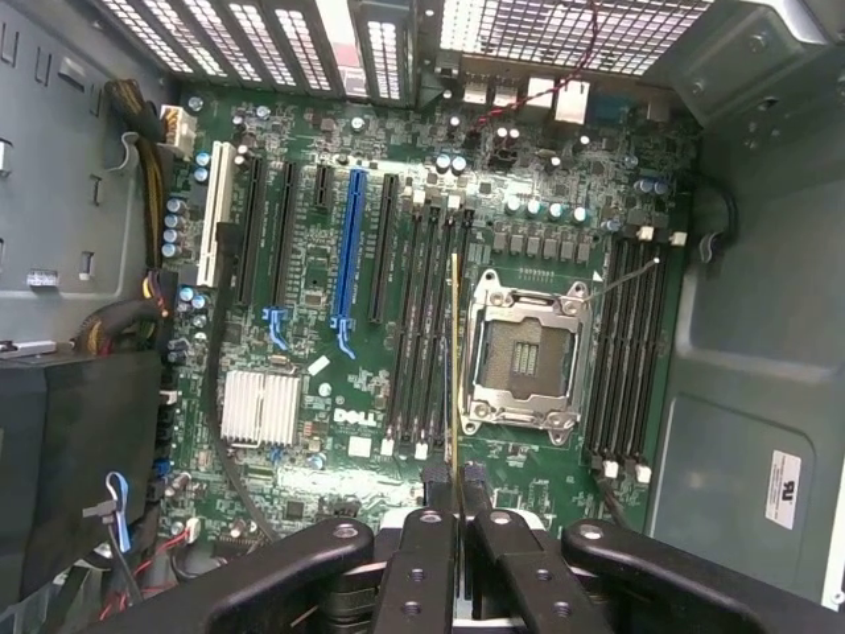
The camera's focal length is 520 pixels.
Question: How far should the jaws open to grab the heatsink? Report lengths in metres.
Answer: 0.046 m

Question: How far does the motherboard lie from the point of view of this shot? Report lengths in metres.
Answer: 0.322 m

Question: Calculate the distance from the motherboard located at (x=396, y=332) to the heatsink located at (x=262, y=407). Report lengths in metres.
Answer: 0.094 m

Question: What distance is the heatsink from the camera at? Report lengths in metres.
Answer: 0.317 m

